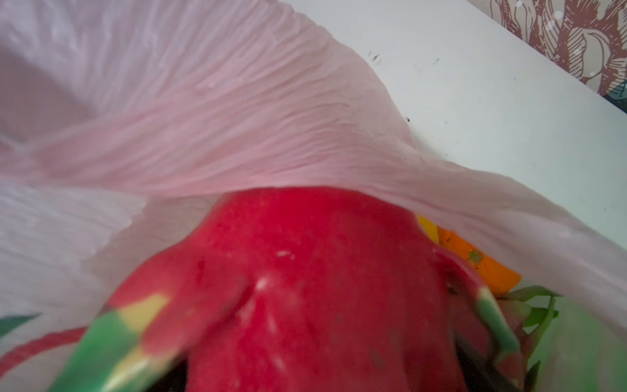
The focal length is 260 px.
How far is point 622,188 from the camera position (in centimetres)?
31.2

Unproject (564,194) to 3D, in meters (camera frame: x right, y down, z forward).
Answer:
(0.301, -0.002, 0.301)

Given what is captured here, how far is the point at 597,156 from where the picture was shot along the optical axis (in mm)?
326

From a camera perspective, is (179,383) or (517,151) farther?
(517,151)

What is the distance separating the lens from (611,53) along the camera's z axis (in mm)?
348

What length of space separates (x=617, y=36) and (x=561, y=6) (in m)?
0.079

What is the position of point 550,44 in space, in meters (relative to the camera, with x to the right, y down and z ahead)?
(0.363, -0.218, 0.386)

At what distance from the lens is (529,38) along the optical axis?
400mm

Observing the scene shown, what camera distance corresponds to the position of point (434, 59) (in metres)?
0.361

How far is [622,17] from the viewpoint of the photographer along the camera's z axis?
325 mm

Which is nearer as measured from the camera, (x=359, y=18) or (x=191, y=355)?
(x=191, y=355)

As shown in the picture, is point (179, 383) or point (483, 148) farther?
point (483, 148)

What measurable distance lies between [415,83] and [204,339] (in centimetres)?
36.4

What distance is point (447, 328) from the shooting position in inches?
2.96

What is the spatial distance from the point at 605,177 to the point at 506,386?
40.9cm

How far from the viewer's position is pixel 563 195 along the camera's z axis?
30.0 centimetres

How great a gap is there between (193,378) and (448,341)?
0.069 meters

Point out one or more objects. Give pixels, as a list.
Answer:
- orange fruit [482, 265]
- dragon fruit [311, 309]
- plastic bag [231, 109]
